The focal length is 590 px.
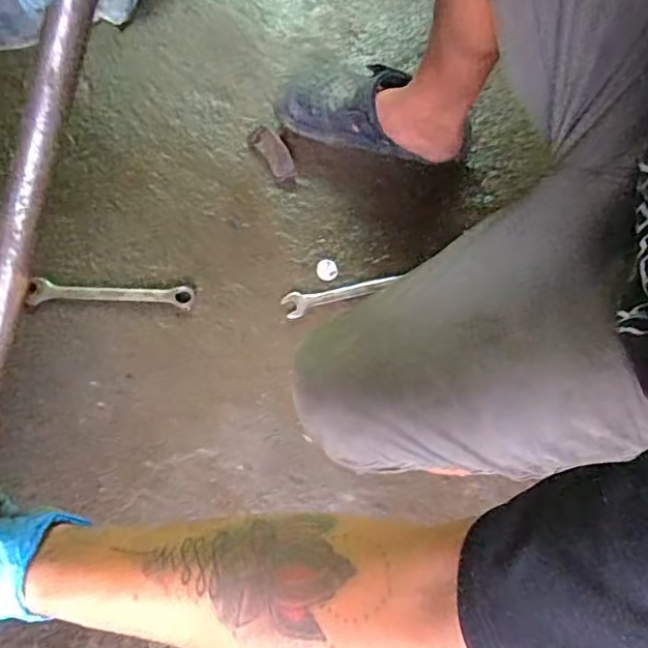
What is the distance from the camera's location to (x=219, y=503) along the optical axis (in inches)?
27.82

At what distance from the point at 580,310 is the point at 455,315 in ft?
0.30

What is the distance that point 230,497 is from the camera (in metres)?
0.71

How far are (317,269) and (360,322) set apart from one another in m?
0.34

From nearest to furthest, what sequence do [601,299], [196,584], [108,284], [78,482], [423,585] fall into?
[423,585] → [196,584] → [601,299] → [78,482] → [108,284]

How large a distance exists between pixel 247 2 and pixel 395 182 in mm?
416

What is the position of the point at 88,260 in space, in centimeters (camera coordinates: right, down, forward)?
(-32.2, -8.7, 80.8)

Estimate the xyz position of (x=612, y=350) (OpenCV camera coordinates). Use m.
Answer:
(0.209, 0.019, 0.429)

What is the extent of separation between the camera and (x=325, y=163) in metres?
0.87

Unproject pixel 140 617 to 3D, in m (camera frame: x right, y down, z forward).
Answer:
(-0.094, 0.150, 0.303)

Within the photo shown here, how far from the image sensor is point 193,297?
2.631 ft

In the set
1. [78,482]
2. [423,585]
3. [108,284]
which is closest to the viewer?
[423,585]

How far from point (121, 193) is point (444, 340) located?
58.3cm

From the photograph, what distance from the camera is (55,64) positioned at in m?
0.27

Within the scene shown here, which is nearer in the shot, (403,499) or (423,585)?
(423,585)

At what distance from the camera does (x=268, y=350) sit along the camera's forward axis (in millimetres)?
777

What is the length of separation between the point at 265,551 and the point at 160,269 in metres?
0.58

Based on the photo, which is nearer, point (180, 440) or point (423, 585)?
point (423, 585)

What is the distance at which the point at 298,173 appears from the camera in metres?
0.86

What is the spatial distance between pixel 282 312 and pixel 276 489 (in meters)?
0.23

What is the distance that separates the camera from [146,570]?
0.31 metres

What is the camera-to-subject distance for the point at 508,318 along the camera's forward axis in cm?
45.5

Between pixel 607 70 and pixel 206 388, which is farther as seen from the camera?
pixel 206 388
